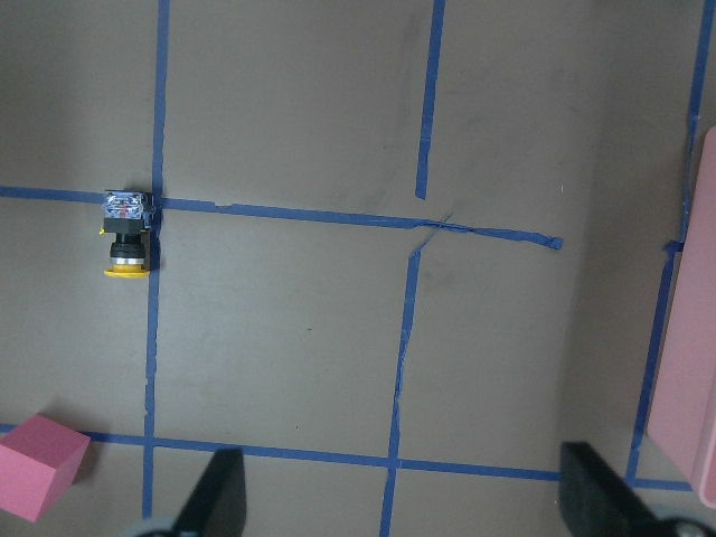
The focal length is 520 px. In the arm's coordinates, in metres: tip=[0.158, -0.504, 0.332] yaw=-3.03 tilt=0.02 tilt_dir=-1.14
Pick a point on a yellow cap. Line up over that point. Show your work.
Yellow cap: pixel (120, 271)
Spot straight below the gripper: (379, 303)
Gap right in the picture ~ -0.229 m
Gap up in the picture ~ 0.039 m
Picture right, in the arm's axes = (cos(yaw), sin(yaw)) = (cos(-3.03), sin(-3.03)) = (-0.994, -0.111)
Picture up, in the arm's axes = (-sin(yaw), cos(yaw)) = (0.111, -0.994)
Move = gap right * picture right + gap up * picture up = -0.229 * (-0.994, -0.111) + 0.039 * (0.111, -0.994) = (0.232, -0.013) m
New position = tip + move = (0.158, -0.504) + (0.232, -0.013) = (0.390, -0.517) m
Distance to move = sqrt(0.232**2 + (-0.013)**2) = 0.232 m
Lined up before moving (within 0.02 m)? 0.232 >= 0.02, so no
